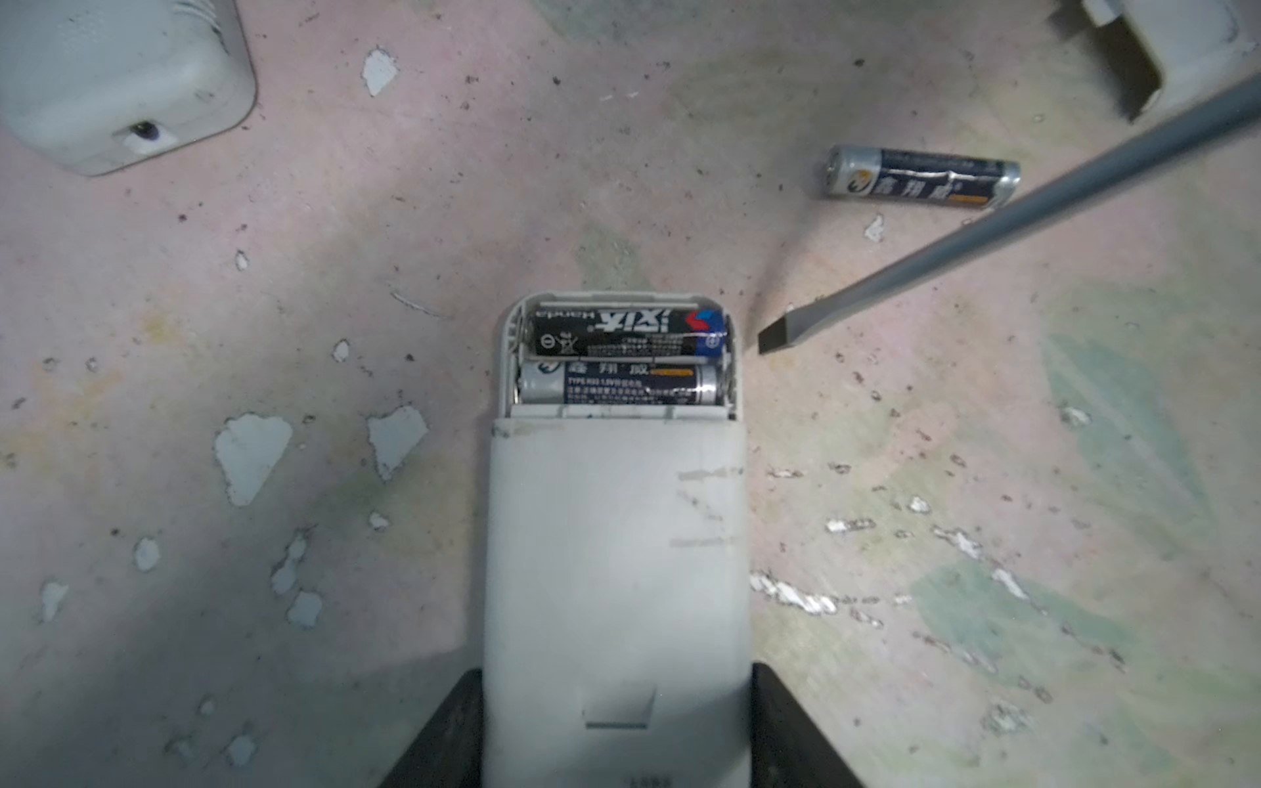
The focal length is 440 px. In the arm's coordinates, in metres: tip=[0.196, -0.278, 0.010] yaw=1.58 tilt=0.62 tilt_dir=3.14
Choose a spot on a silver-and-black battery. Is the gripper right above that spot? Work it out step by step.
Silver-and-black battery: pixel (617, 384)
Where the gripper would land: (609, 686)
Offset right in the image ~ 0.002 m
Offset up in the image ~ 0.059 m
Image right, in the arm's axes = (cos(yaw), sin(yaw)) = (cos(1.58), sin(1.58)) = (-0.009, 1.000)
Image up, in the arm's axes = (-sin(yaw), cos(yaw)) = (-1.000, -0.009)
Move = offset right * image right + offset up * image up = 0.002 * (-0.009, 1.000) + 0.059 * (-1.000, -0.009) = (-0.059, 0.001) m
New position = tip + move = (0.196, -0.278) + (-0.059, 0.001) = (0.137, -0.277) m
Length of the move = sqrt((-0.059)**2 + 0.001**2) = 0.059 m
Lined up (within 0.02 m)? 0.059 >= 0.02, so no
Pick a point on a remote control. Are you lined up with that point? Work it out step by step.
Remote control: pixel (613, 546)
Where the gripper would land: (609, 686)
Offset right in the image ~ 0.001 m
Offset up in the image ~ 0.028 m
Image right, in the arm's axes = (cos(yaw), sin(yaw)) = (cos(1.58), sin(1.58)) = (-0.009, 1.000)
Image up, in the arm's axes = (-sin(yaw), cos(yaw)) = (-1.000, -0.009)
Move = offset right * image right + offset up * image up = 0.001 * (-0.009, 1.000) + 0.028 * (-1.000, -0.009) = (-0.028, 0.001) m
New position = tip + move = (0.196, -0.278) + (-0.028, 0.001) = (0.168, -0.277) m
Length of the move = sqrt((-0.028)**2 + 0.001**2) = 0.028 m
Lined up (within 0.02 m)? 0.028 >= 0.02, so no
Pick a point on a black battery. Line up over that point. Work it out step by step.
Black battery: pixel (627, 331)
Where the gripper would land: (609, 686)
Offset right in the image ~ 0.004 m
Offset up in the image ~ 0.070 m
Image right, in the arm's axes = (cos(yaw), sin(yaw)) = (cos(1.58), sin(1.58)) = (-0.009, 1.000)
Image up, in the arm's axes = (-sin(yaw), cos(yaw)) = (-1.000, -0.009)
Move = offset right * image right + offset up * image up = 0.004 * (-0.009, 1.000) + 0.070 * (-1.000, -0.009) = (-0.070, 0.003) m
New position = tip + move = (0.196, -0.278) + (-0.070, 0.003) = (0.126, -0.275) m
Length of the move = sqrt((-0.070)**2 + 0.003**2) = 0.070 m
Lined up before the move (within 0.02 m)? 0.070 >= 0.02, so no
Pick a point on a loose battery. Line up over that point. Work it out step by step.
Loose battery: pixel (922, 177)
Where the gripper would land: (609, 686)
Offset right in the image ~ 0.075 m
Offset up in the image ~ 0.107 m
Image right, in the arm's axes = (cos(yaw), sin(yaw)) = (cos(1.58), sin(1.58)) = (-0.009, 1.000)
Image up, in the arm's axes = (-sin(yaw), cos(yaw)) = (-1.000, -0.009)
Move = offset right * image right + offset up * image up = 0.075 * (-0.009, 1.000) + 0.107 * (-1.000, -0.009) = (-0.108, 0.074) m
New position = tip + move = (0.196, -0.278) + (-0.108, 0.074) = (0.088, -0.204) m
Length of the move = sqrt((-0.108)**2 + 0.074**2) = 0.131 m
Lined up before the move (within 0.02 m)? 0.131 >= 0.02, so no
